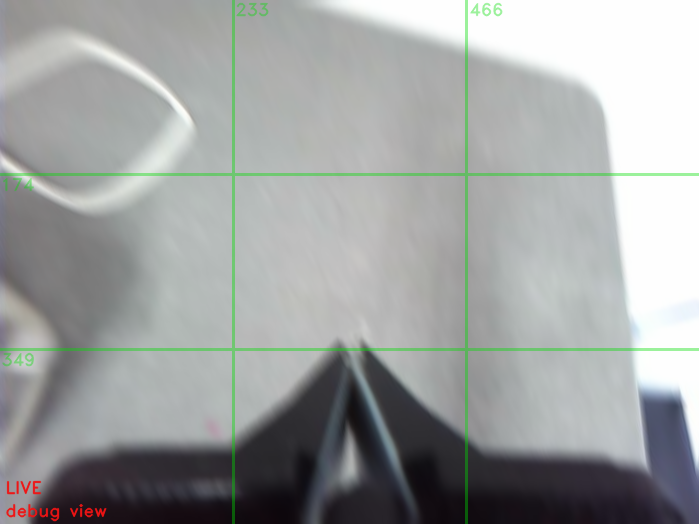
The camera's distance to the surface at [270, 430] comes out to 3.3 in.
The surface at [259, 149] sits 21.4 in from the camera.
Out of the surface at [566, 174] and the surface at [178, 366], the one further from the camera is the surface at [566, 174].
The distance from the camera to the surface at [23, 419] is 14.7 in.
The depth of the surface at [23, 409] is 14.4 in.
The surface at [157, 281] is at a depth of 18.4 in.
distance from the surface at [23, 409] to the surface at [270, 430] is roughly 14.8 in
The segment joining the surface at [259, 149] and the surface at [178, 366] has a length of 9.7 in.
